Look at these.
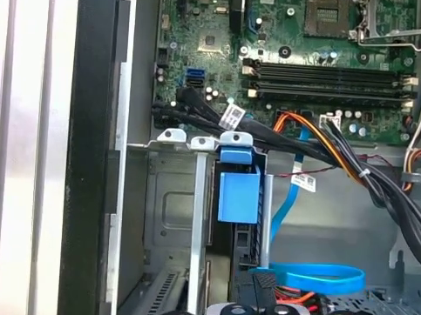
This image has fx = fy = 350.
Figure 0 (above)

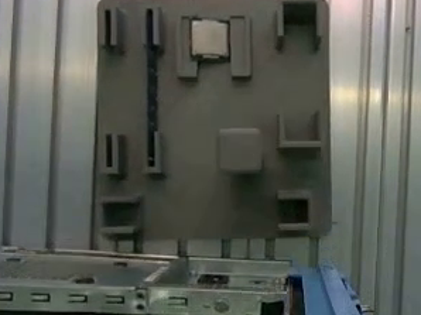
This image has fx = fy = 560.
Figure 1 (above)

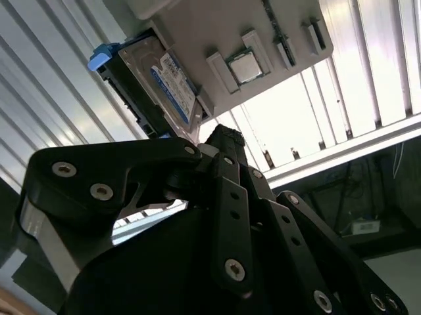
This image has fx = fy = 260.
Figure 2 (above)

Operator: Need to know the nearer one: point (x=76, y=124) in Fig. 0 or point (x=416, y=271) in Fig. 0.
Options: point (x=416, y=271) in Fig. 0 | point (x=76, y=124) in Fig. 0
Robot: point (x=76, y=124) in Fig. 0
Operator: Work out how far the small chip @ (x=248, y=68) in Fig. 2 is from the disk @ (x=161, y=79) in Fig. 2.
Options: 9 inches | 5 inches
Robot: 5 inches
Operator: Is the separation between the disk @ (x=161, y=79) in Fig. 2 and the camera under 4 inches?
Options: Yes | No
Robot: No
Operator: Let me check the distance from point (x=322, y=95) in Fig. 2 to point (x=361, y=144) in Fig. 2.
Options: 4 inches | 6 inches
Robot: 4 inches
